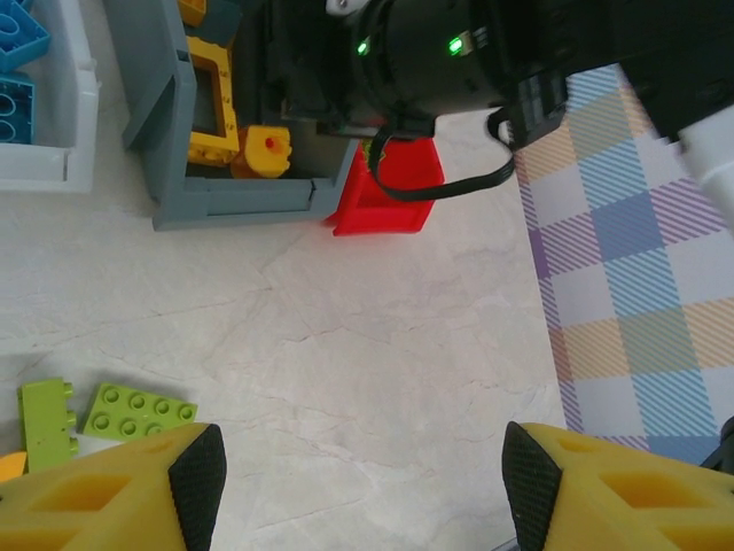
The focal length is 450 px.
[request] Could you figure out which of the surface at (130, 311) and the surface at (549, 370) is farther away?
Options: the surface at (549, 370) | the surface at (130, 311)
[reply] the surface at (549, 370)
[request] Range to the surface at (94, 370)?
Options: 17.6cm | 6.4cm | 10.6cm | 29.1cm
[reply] 29.1cm
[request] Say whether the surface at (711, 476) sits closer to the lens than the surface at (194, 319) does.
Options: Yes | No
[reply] Yes
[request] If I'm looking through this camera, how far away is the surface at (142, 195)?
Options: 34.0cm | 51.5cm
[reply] 34.0cm
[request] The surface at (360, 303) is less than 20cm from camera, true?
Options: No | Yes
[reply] No
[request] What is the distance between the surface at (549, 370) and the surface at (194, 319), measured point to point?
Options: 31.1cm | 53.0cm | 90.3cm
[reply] 53.0cm
